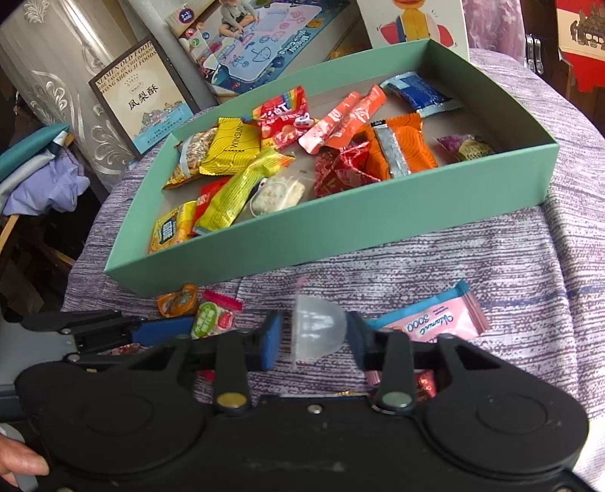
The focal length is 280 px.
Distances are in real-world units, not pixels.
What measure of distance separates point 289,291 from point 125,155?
1.946 feet

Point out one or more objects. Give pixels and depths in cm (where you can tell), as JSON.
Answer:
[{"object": "drawing-mat box", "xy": [265, 42], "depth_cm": 36.5}, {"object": "duck toy box", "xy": [411, 18], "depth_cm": 25.4}, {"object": "teal box", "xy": [339, 230], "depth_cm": 17.6}, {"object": "clear jelly cup", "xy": [318, 334]}, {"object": "pink wafer packet", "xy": [435, 322], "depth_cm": 14.3}, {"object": "framed pastry box", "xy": [140, 98], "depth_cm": 42.2}]

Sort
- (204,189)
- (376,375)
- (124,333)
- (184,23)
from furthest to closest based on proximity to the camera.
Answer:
(184,23)
(204,189)
(124,333)
(376,375)

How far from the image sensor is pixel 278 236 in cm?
17.9

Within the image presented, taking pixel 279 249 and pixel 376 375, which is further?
pixel 279 249

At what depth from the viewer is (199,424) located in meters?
0.04

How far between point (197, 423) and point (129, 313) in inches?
10.81

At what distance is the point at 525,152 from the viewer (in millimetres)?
122

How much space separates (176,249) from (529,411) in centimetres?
20.8

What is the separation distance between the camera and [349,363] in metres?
0.16

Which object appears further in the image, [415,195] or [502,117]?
[502,117]

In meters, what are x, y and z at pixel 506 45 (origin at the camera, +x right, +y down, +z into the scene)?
(0.368, -0.389, 0.331)

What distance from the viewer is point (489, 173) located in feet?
0.45

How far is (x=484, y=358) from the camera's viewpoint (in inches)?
2.67

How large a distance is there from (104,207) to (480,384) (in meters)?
0.57

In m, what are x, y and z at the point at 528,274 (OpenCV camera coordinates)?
(0.136, 0.016, 0.140)

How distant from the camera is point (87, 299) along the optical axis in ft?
0.98

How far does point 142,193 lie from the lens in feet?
0.92
